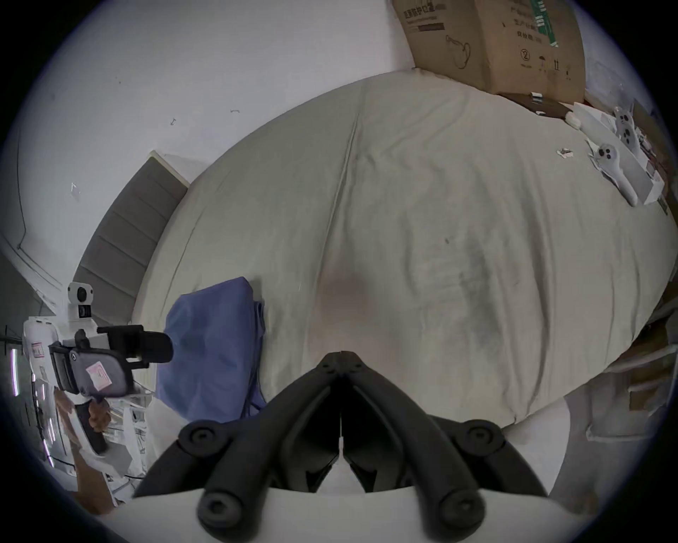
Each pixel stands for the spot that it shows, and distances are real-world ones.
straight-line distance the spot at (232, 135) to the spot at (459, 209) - 47 inches
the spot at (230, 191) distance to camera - 19 inches
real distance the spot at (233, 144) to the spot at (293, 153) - 32 inches
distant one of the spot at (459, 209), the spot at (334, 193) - the spot at (334, 193)
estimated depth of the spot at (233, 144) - 35 inches
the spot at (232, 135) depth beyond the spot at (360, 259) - 25 inches
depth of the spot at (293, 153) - 16 inches
